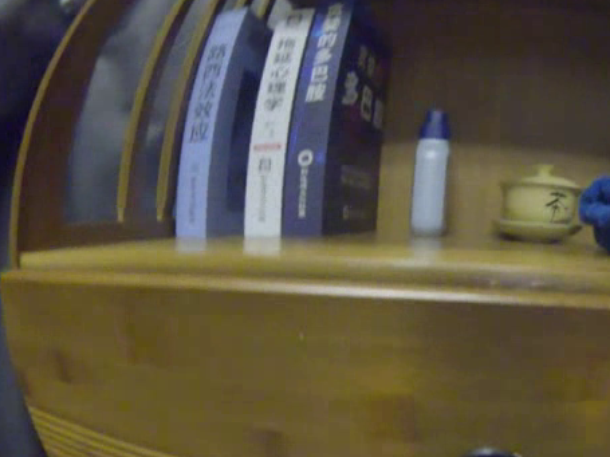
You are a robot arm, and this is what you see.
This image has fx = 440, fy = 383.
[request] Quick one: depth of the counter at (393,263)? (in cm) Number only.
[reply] 15.1
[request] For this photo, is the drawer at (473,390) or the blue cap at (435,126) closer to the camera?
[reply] drawer
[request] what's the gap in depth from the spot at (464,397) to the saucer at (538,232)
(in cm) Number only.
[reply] 21.4
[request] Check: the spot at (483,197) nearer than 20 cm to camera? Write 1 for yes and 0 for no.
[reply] 0
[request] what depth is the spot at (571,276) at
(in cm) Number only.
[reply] 12.6
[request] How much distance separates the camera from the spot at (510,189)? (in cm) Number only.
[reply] 36.1
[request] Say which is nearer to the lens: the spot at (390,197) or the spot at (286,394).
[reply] spot at (286,394)
